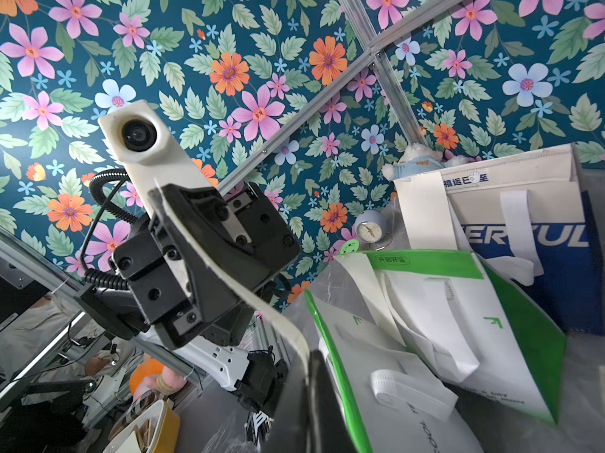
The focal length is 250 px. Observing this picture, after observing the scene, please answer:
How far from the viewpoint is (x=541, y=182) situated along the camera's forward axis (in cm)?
26.9

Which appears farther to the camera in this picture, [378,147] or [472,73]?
[378,147]

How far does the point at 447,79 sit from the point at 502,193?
464 mm

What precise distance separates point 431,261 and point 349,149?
23.98 inches

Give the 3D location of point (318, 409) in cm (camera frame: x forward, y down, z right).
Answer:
(6.8, 4.5, 0.4)

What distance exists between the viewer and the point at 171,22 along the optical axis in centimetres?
60.0

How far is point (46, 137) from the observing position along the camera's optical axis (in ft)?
1.951

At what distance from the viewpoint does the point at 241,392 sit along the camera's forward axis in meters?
0.491

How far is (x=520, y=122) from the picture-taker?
0.558m

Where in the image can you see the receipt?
(226, 275)

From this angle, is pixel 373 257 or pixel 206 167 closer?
pixel 373 257

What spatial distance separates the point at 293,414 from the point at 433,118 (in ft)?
2.793

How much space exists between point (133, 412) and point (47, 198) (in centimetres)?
62.3

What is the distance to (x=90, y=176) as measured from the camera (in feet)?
2.101

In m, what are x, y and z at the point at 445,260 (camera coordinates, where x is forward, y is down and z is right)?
(0.242, 0.030, 0.136)

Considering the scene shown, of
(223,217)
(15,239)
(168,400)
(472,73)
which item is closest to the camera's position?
(223,217)

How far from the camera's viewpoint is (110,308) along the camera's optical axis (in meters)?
0.366

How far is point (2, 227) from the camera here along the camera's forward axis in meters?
0.619
